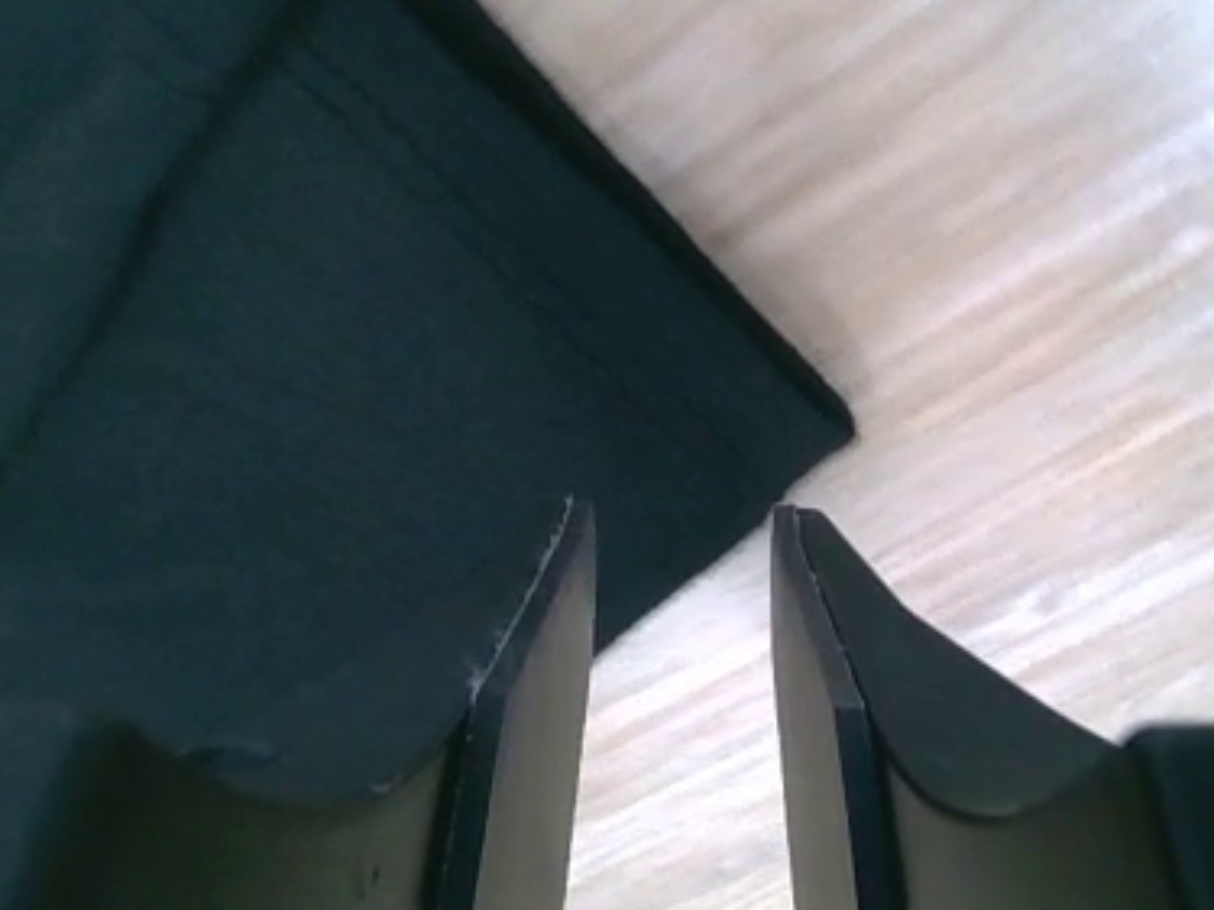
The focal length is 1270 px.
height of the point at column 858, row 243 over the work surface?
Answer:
0.0 cm
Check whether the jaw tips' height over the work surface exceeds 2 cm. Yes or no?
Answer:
yes
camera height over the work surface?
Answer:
17.8 cm
